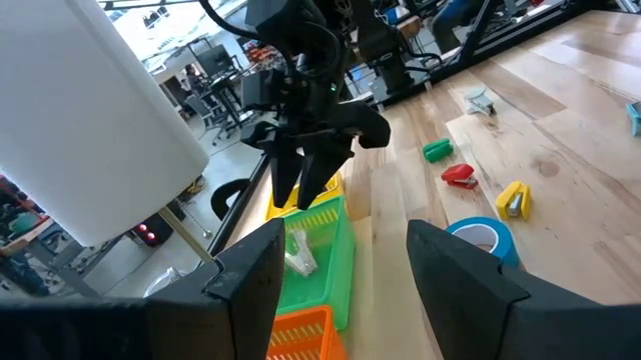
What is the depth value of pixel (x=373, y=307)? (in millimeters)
304 millimeters
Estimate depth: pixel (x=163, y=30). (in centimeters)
407.3 centimeters
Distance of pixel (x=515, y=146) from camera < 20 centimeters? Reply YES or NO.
NO
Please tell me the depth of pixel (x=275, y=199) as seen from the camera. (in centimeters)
36.2 centimeters
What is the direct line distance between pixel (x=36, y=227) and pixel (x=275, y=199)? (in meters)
2.939 meters
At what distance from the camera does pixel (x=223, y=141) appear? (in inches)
185.2 inches
